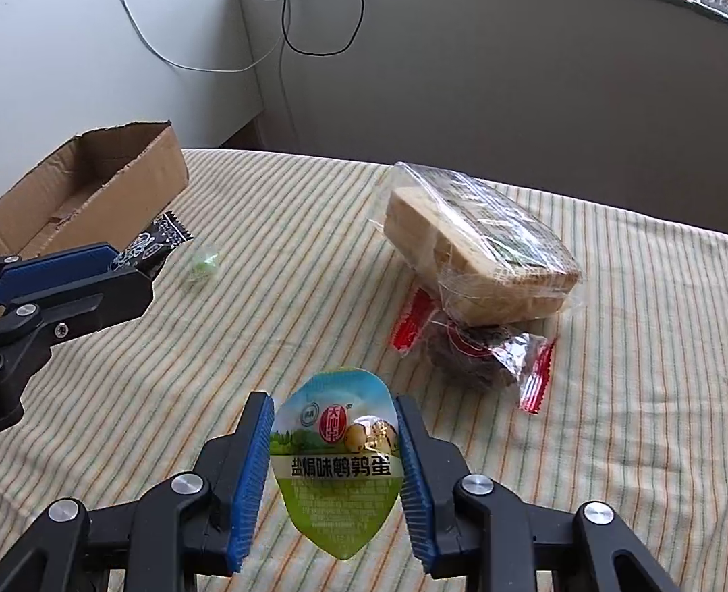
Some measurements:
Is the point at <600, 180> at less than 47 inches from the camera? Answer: yes
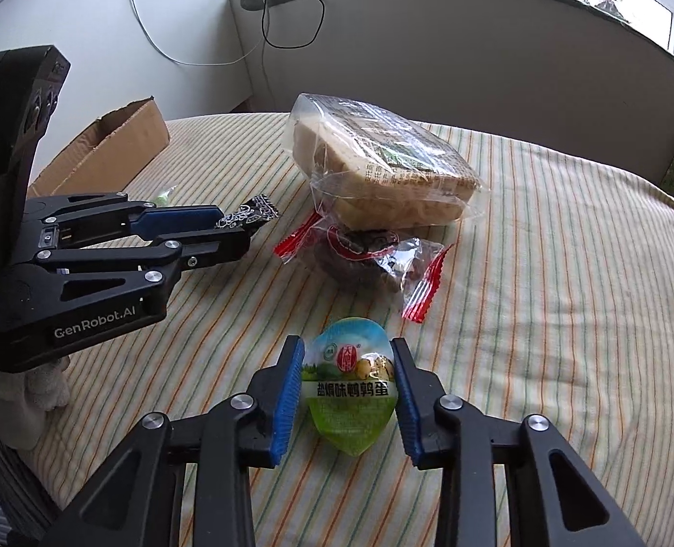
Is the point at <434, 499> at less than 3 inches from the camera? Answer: no
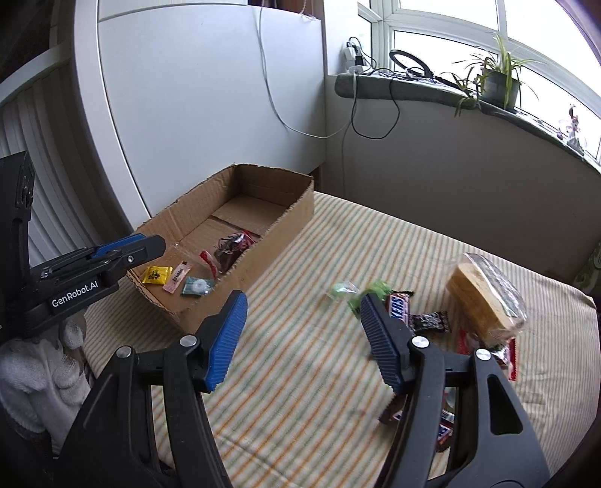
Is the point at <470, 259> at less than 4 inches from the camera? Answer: no
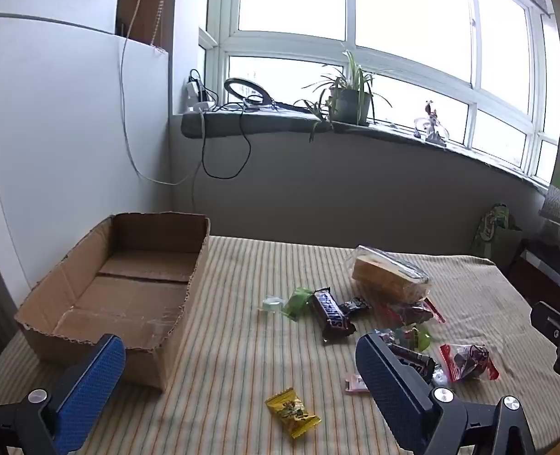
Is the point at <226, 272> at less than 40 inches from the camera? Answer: yes
